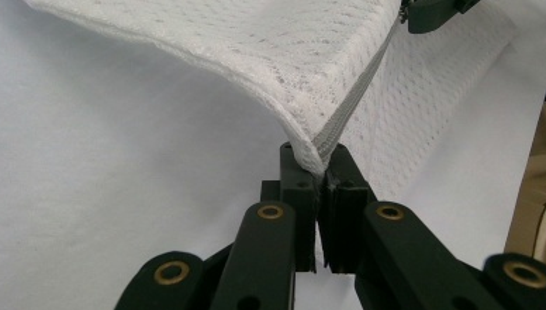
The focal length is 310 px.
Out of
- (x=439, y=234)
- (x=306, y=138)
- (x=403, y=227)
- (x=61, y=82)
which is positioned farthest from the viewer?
(x=439, y=234)

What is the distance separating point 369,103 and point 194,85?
87 millimetres

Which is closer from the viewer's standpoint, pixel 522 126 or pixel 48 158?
pixel 48 158

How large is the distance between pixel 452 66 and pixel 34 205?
23.1 cm

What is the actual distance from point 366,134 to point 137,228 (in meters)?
0.108

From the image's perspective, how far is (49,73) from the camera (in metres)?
0.114

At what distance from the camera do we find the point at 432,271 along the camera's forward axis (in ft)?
0.177

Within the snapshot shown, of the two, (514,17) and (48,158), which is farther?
(514,17)

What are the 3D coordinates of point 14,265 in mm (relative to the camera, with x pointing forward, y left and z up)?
(94, 79, -34)

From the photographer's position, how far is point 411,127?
0.170m

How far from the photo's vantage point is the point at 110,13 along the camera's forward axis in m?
0.106

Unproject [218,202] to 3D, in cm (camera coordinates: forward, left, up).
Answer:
(12.2, 2.1, -1.9)

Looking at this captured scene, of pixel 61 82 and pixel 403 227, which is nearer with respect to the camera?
pixel 403 227

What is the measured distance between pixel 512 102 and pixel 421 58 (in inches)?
3.51

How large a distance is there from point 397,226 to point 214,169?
0.256 ft

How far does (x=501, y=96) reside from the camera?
213 millimetres

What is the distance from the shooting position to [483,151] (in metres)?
0.189

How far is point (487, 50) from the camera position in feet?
0.719

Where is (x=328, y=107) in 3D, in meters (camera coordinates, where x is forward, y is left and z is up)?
(0.099, -0.018, 0.015)

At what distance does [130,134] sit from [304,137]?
6.9 centimetres

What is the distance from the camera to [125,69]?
0.407 ft

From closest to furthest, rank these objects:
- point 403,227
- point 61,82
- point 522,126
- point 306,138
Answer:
point 403,227, point 306,138, point 61,82, point 522,126

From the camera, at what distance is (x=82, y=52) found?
120 millimetres
